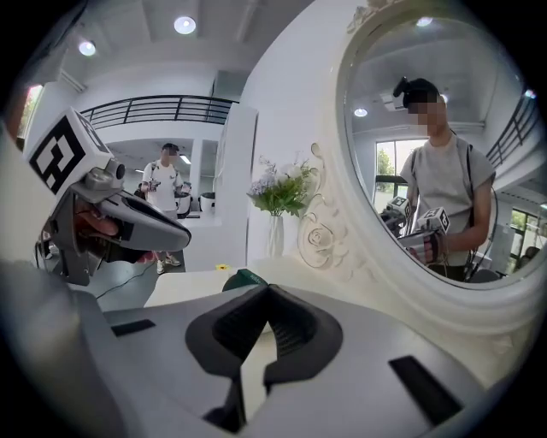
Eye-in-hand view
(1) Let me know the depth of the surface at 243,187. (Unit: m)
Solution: 1.11 meters
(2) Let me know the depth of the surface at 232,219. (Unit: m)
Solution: 1.12 meters
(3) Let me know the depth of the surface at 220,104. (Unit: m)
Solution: 2.38 meters
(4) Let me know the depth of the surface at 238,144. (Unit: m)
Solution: 1.02 meters
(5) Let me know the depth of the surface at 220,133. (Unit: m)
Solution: 2.50 meters
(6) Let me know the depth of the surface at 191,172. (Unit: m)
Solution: 2.48 meters
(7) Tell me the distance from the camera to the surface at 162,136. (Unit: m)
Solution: 2.03 meters
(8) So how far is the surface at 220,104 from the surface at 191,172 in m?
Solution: 1.83 meters
